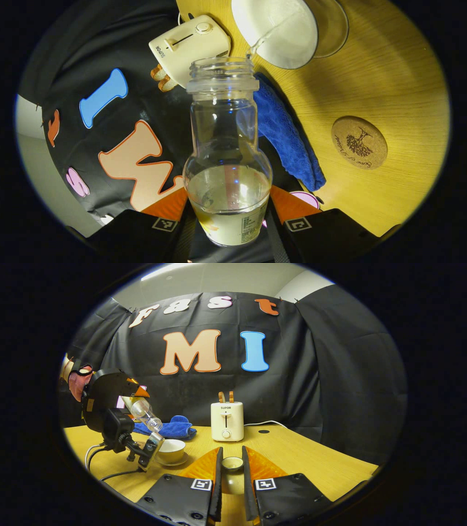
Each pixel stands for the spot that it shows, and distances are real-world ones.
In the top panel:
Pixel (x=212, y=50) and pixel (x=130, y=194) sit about 63.3 cm from each other.
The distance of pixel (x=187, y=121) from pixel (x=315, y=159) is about 40.8 cm.
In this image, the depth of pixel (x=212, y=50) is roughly 25.4 cm.
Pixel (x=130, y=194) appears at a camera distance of 43.1 cm.
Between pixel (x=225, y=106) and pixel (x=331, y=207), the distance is 57.8 cm.
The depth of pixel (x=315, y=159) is 27.9 cm.
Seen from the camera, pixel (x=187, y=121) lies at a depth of 48.4 cm.
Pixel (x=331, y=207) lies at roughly 37.8 cm from the camera.
